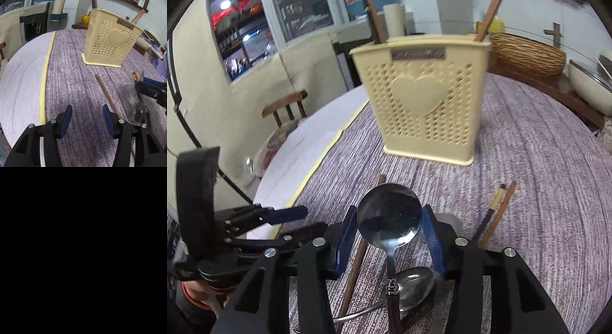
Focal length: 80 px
less depth (the spot at (111,138) vs the brown chopstick @ (105,92)) = the spot at (111,138)
the cream perforated utensil holder @ (108,40) depth value = 0.167 meters
depth to the spot at (103,75) = 0.205 meters
measured depth of the spot at (45,54) = 0.220 meters
farther object (the spot at (101,109) | the spot at (61,123)) = the spot at (101,109)
distance the spot at (111,138) to the brown chopstick @ (105,92) = 0.100 meters
